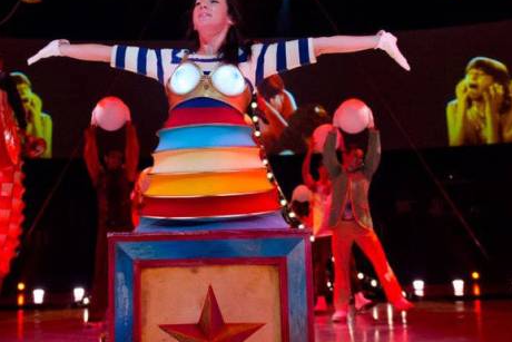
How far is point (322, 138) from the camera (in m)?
6.555
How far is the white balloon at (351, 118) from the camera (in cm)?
597.7
